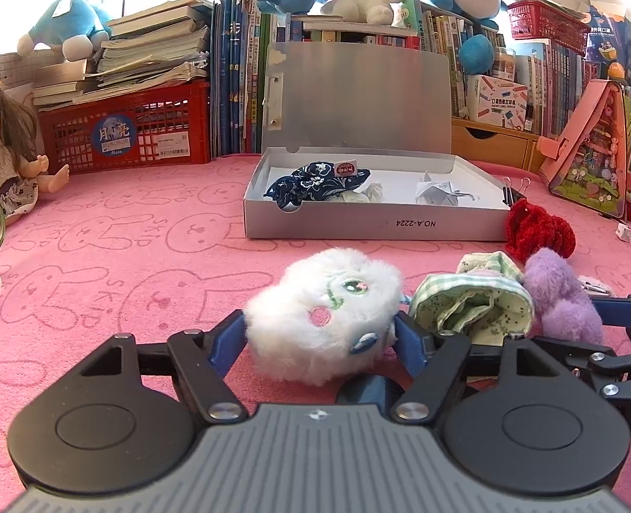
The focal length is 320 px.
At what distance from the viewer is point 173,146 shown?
0.48 meters

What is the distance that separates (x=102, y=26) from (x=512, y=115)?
81.6 cm

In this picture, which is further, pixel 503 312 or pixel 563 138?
pixel 563 138

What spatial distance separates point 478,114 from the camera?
19.46 inches

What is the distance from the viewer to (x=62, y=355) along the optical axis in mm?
138

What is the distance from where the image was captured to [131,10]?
0.52 m

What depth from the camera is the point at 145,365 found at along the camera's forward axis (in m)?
0.09

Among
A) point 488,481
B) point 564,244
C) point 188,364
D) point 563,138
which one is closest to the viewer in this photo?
point 488,481

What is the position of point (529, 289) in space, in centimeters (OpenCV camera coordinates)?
(11.7, 1.9, 14.5)

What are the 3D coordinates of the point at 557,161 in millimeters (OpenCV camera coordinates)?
(439, -167, 430)

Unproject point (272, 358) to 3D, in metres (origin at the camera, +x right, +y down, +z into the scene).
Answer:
(-0.017, 0.041, 0.124)

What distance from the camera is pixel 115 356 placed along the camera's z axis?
0.270ft

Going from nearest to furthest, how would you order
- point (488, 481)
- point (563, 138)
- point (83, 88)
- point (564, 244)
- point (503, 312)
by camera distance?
1. point (488, 481)
2. point (503, 312)
3. point (564, 244)
4. point (83, 88)
5. point (563, 138)

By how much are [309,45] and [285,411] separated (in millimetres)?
538

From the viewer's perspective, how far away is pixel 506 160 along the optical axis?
52.2 centimetres

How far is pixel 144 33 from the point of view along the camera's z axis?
37.2 cm

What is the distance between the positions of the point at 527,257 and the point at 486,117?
395mm

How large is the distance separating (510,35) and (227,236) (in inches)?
31.12

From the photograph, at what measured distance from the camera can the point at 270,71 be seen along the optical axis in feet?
1.47

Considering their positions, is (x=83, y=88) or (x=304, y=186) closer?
(x=304, y=186)

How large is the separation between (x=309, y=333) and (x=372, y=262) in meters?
0.06

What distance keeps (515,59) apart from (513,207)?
1.464 feet

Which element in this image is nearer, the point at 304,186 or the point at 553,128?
the point at 304,186
